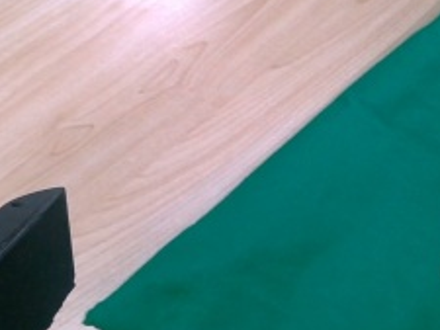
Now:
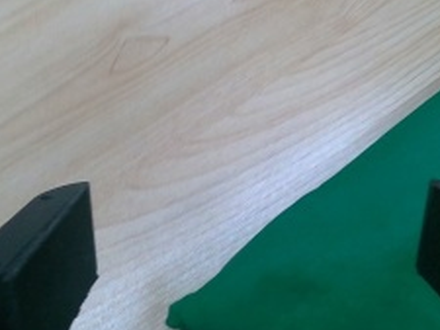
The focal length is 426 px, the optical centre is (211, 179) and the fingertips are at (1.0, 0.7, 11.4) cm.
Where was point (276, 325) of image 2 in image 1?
[162, 317]
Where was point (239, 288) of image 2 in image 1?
[136, 295]
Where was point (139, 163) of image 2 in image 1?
[74, 218]
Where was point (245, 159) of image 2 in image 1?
[149, 207]
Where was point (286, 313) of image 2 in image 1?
[169, 309]
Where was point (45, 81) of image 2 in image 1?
[5, 165]
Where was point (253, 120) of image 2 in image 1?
[154, 178]
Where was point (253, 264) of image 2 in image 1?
[148, 279]
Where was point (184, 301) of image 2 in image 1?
[96, 307]
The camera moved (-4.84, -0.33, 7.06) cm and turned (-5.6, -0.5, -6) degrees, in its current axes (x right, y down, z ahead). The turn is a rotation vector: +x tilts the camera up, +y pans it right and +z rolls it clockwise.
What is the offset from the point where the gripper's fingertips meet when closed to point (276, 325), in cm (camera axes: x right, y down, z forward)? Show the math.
Same point in image 1: (162, 317)
Lens distortion: small
Without the rotation = (162, 317) rotated by (5.6, 0.5, 6) degrees = (155, 267)
Parallax in x = 155 − 276 = -121 px
Pixels from centre = 155 − 211 = -56 px
Depth = (focal length × move right − pixels from centre × move ahead) ÷ parallax = (426 × (-4.84) − (-56) × 7.06) ÷ (-121) = (-2061.84 − (-395.36)) ÷ (-121) = -1666.48 ÷ (-121) = 13.8 cm
Right of the camera = (x − centre x) × depth ÷ focal length = (276 − 211) × 13.8 ÷ 426 = 2.1 cm
Down from the camera = (y − centre y) × depth ÷ focal length = (325 − 179) × 13.8 ÷ 426 = 4.7 cm
Offset = (right, down, depth) − fingertips = (2.1, 4.7, 13.8) − (1.0, 0.7, 11.4) = (1.1, 4.0, 2.4) cm
Would the fingertips close on that exact spot? no
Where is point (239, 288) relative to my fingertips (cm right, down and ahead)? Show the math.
Same point in image 1: (136, 295)
Lens distortion: small
Without the rotation = (136, 295) rotated by (5.6, 0.5, 6) degrees = (132, 243)
Parallax in x = 132 − 239 = -107 px
Pixels from centre = 132 − 211 = -79 px
Depth = (focal length × move right − pixels from centre × move ahead) ÷ parallax = (426 × (-4.84) − (-79) × 7.06) ÷ (-107) = (-2061.84 − (-557.74)) ÷ (-107) = -1504.1 ÷ (-107) = 14.1 cm
Right of the camera = (x − centre x) × depth ÷ focal length = (239 − 211) × 14.1 ÷ 426 = 0.9 cm
Down from the camera = (y − centre y) × depth ÷ focal length = (288 − 179) × 14.1 ÷ 426 = 3.6 cm
Offset = (right, down, depth) − fingertips = (0.9, 3.6, 14.1) − (1.0, 0.7, 11.4) = (-0.1, 2.9, 2.7) cm
Would the fingertips close on that exact spot? no
